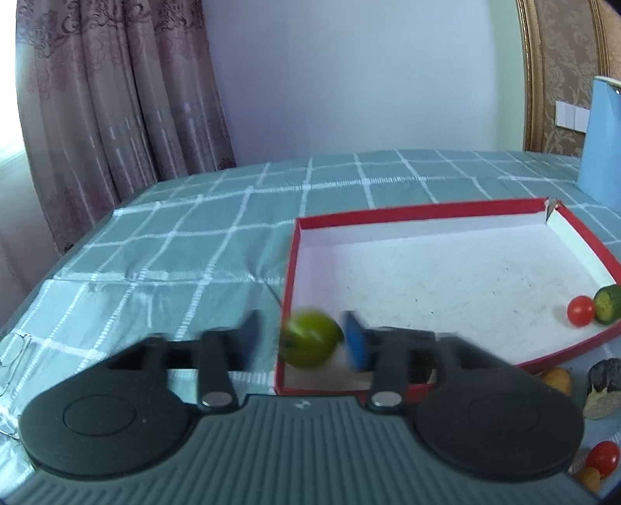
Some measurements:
Prompt: Along the viewing direction, how far away is pixel (139, 155)?
(A) 366 mm (B) 86 mm (C) 178 mm (D) 753 mm
Response: D

Prompt: how far pixel (75, 283) from pixel (152, 46)
(A) 1710 mm (B) 829 mm
Response: B

Prompt: Which object, pixel (129, 26) or pixel (75, 283), has more distance to the camera?
(A) pixel (129, 26) (B) pixel (75, 283)
Response: A

Prompt: What is the distance between the camera and pixel (398, 28)?
(A) 1329 mm (B) 752 mm
Response: B

Prompt: How much more remote from the camera is pixel (169, 93) than pixel (152, 46)?
(A) 1035 mm (B) 2244 mm (C) 477 mm (D) 220 mm
Response: D

Prompt: Give me the depth of pixel (396, 373).
(A) 49 mm (B) 69 mm (C) 98 mm (D) 139 mm
Response: B

Prompt: How far do you reckon pixel (396, 373) is from pixel (139, 155)?
(A) 915 mm (B) 1818 mm
Response: A

Prompt: Now find how far pixel (169, 93) is from pixel (398, 28).
(A) 868 mm (B) 401 mm (C) 186 mm (D) 1877 mm
Response: A

